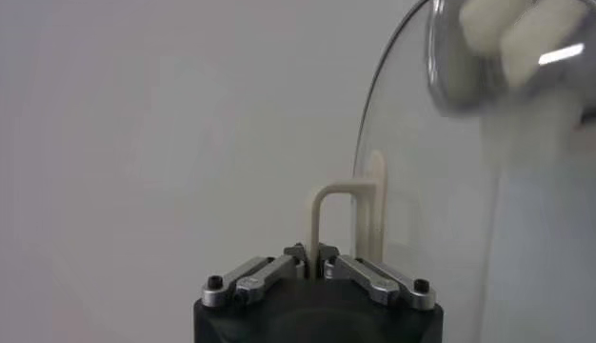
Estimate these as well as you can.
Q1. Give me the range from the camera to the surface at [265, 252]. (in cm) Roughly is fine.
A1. 57

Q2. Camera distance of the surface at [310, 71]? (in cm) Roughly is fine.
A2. 57

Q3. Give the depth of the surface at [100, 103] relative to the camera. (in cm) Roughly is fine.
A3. 60

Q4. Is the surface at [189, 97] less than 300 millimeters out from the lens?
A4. no

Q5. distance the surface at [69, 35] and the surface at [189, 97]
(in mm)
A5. 271

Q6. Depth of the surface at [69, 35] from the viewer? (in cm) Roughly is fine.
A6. 60

